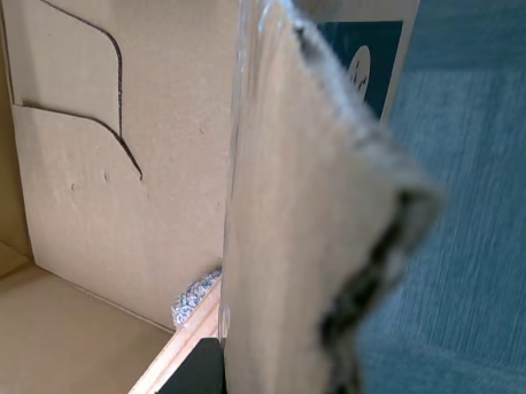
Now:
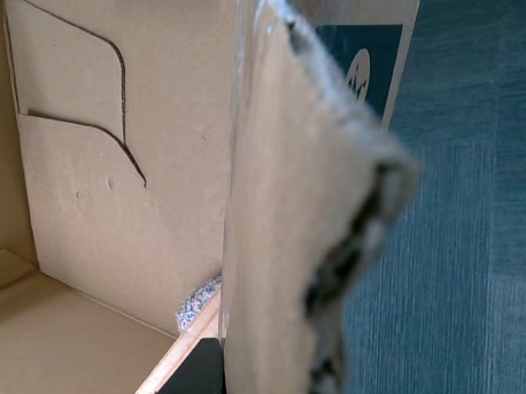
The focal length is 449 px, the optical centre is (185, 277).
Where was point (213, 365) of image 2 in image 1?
on the gripper
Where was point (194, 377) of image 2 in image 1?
on the gripper
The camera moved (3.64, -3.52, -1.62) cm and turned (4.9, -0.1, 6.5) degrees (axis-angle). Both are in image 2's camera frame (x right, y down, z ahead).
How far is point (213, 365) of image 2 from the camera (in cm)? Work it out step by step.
Match in image 1: it moves with the camera, so can't triangulate
Depth by eye ~ 8.8 cm
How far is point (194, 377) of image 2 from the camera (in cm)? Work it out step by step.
Match in image 1: it moves with the camera, so can't triangulate
Depth by eye ~ 8.2 cm
